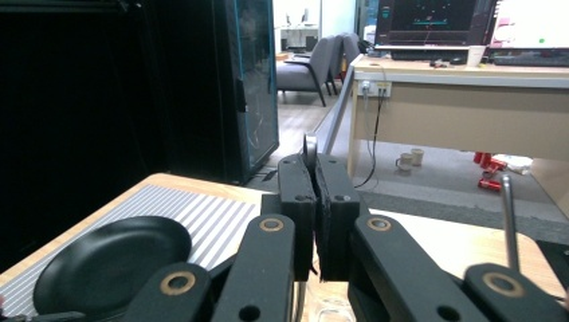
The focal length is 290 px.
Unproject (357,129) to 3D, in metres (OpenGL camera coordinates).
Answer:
(0.431, 0.182, -1.691)

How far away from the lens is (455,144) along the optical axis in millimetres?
1554

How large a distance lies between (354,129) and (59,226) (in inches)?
59.13

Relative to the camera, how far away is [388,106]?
1568mm

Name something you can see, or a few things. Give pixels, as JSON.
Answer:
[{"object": "thin metal utensil", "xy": [309, 148]}]

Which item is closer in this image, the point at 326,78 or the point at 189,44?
the point at 189,44

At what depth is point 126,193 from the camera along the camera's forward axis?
65.7cm

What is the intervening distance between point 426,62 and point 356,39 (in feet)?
7.480

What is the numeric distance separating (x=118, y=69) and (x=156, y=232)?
113.3cm

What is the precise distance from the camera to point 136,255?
0.473 meters

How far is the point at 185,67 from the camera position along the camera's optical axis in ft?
4.808

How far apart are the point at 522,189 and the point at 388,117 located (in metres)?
1.017

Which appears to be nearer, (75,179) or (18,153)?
(18,153)

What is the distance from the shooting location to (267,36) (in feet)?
6.037

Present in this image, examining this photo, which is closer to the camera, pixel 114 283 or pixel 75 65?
pixel 114 283

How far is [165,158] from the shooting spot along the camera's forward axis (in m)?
1.699

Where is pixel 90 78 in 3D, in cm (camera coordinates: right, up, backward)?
(-81.6, 34.9, -122.5)

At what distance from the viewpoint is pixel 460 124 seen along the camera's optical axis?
1.496 meters
